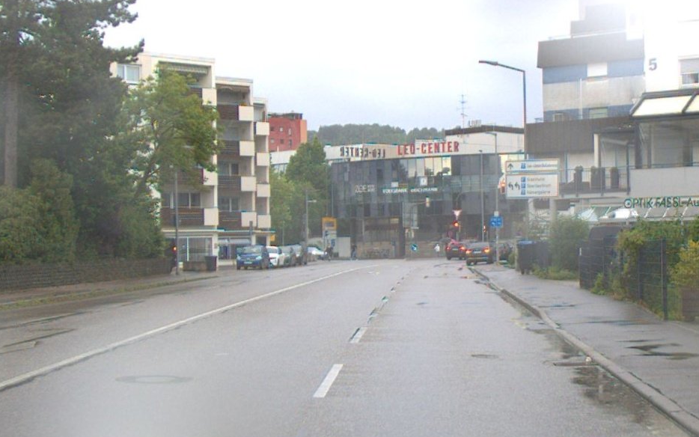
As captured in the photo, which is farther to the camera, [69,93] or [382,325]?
[69,93]

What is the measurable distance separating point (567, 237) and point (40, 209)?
746 inches

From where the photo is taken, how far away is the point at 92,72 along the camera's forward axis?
43.7 metres

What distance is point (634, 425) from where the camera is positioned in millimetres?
9707

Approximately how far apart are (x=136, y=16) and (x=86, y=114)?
3.73 m

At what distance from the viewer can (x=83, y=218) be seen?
46.9 meters

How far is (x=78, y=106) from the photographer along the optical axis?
4327cm

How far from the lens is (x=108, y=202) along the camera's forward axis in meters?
48.1

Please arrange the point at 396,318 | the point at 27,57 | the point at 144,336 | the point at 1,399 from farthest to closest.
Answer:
1. the point at 27,57
2. the point at 396,318
3. the point at 144,336
4. the point at 1,399

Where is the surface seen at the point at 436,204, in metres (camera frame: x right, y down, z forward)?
(3.67, -0.55, 50.47)

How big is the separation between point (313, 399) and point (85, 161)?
39.5 meters

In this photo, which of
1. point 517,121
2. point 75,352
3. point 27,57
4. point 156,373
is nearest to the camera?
point 156,373

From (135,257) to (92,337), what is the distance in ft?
117

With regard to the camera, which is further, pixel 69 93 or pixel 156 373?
pixel 69 93

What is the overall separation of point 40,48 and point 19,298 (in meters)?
9.49

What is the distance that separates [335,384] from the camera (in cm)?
1237

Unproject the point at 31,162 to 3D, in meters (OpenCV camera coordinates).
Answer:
(-11.55, -1.92, 44.93)

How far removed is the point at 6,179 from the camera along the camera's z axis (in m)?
45.2

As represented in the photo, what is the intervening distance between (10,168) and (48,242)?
11.6ft

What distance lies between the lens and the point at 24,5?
130ft

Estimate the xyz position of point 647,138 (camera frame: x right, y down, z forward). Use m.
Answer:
(13.19, -3.40, 52.72)

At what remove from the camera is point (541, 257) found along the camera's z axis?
155 feet
